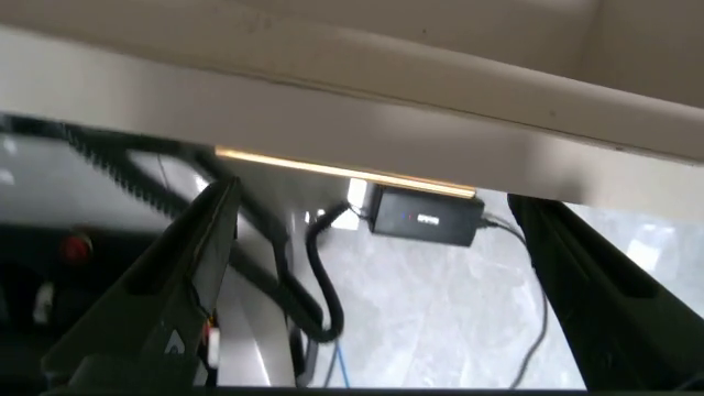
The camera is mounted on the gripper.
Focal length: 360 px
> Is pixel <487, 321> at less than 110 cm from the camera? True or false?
True
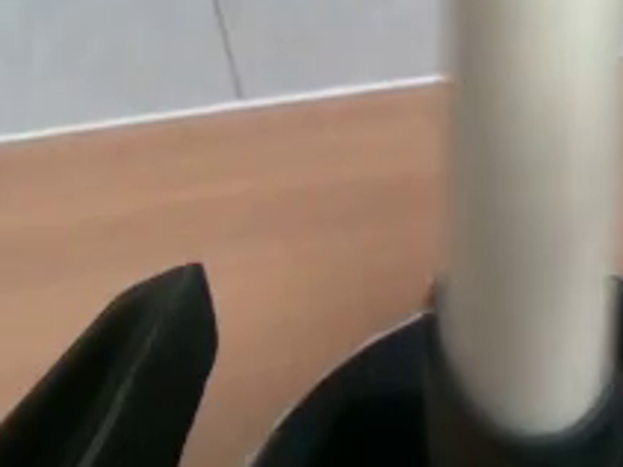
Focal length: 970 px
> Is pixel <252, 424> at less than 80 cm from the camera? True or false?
True
